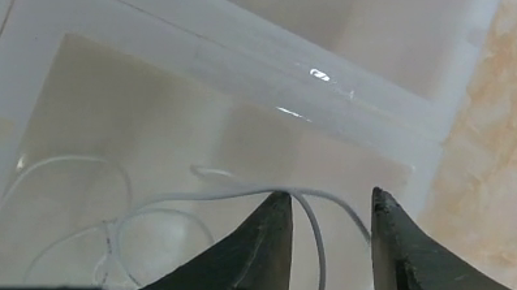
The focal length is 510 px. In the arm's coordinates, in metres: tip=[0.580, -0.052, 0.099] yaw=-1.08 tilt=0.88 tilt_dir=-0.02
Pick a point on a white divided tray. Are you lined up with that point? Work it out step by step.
White divided tray: pixel (93, 78)
Spot straight below the gripper: (245, 165)
Error right in the picture ≈ -0.056 m
Error up in the picture ≈ 0.037 m
Picture right, in the arm's axes = (cos(yaw), sin(yaw)) = (cos(-1.08), sin(-1.08)) = (0.471, -0.882)
Picture up, in the arm's axes = (-sin(yaw), cos(yaw)) = (0.882, 0.471)
Move = error right × picture right + error up × picture up = -0.056 × (0.471, -0.882) + 0.037 × (0.882, 0.471) = (0.006, 0.067) m
New position = tip + move = (0.580, -0.052) + (0.006, 0.067) = (0.586, 0.015) m
Distance to move = √(0.006² + 0.067²) = 0.067 m
Lined up (within 0.02 m)? 0.067 ≥ 0.02, so no
